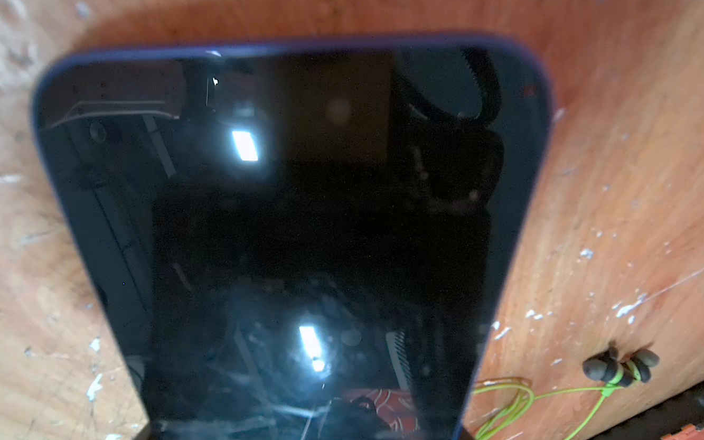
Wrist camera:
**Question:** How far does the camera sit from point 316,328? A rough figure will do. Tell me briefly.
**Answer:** Maybe 7 cm.

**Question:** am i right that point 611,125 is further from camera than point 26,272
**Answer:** Yes

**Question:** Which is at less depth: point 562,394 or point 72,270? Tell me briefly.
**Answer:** Point 72,270.

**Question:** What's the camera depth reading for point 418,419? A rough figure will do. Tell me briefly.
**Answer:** Close to 9 cm.

